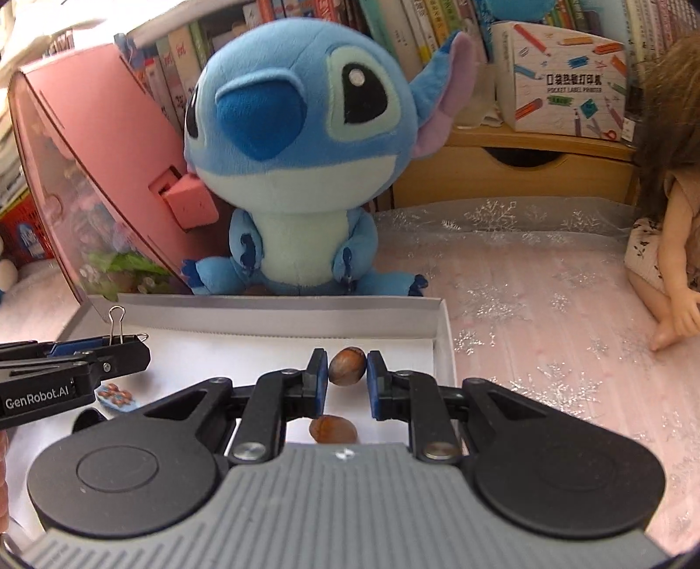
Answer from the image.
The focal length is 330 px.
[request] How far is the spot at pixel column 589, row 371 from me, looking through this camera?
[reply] about 14.8 centimeters
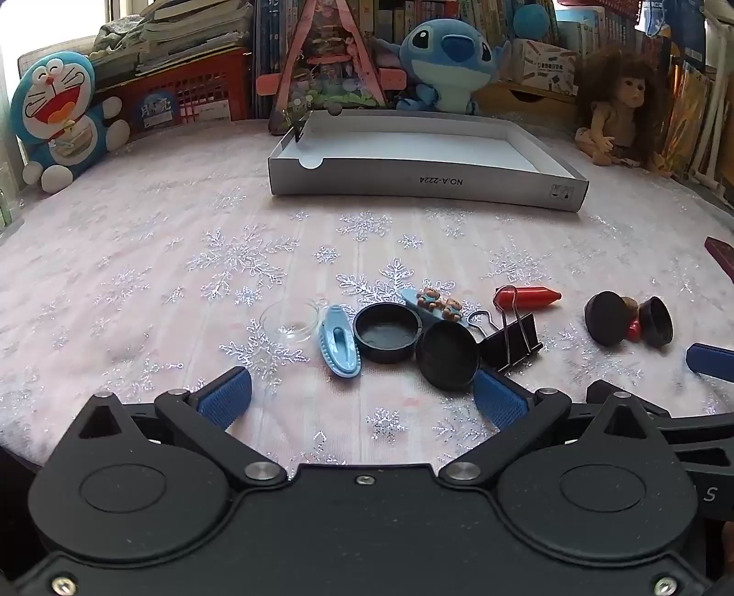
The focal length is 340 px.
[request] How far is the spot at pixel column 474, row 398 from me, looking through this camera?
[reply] about 13.8 centimeters
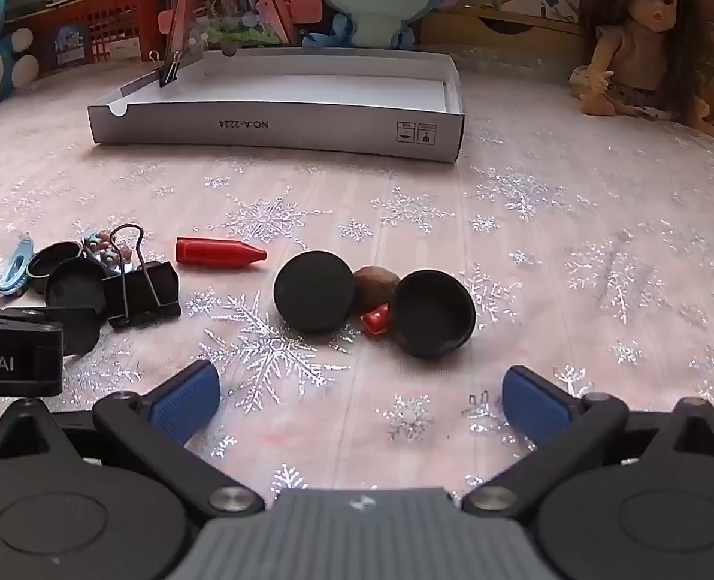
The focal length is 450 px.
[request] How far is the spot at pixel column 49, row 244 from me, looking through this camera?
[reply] about 21.7 centimeters
